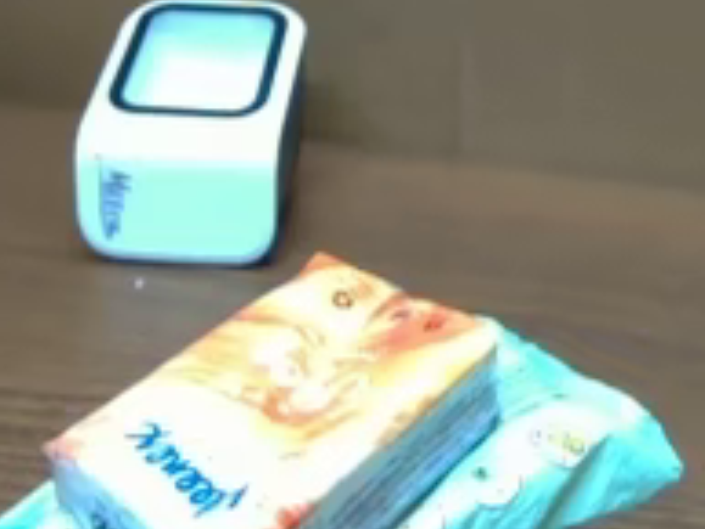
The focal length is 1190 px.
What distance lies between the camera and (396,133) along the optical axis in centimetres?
66.8

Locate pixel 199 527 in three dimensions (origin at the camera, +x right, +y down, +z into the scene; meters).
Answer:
(-0.025, 0.043, 0.200)

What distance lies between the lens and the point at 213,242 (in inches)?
21.16

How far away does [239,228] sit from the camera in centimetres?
53.2

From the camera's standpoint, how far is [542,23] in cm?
61.0

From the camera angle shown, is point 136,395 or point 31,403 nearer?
point 136,395

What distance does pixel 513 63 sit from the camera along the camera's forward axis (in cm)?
62.6

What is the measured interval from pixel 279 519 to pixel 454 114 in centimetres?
47.4

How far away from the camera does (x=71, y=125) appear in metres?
0.701

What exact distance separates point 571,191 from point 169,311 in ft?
0.740

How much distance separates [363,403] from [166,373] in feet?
0.128

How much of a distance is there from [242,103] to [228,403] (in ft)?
1.099

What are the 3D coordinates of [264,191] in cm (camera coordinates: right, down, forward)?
(-3.7, -3.2, 52.4)

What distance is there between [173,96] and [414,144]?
16.8 cm

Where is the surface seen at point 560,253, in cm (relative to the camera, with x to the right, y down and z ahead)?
(10.0, -0.6, 55.6)

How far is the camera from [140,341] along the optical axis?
49.0 cm

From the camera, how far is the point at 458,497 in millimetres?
222

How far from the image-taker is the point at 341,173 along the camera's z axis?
641mm

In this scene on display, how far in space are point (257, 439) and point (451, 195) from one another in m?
0.408
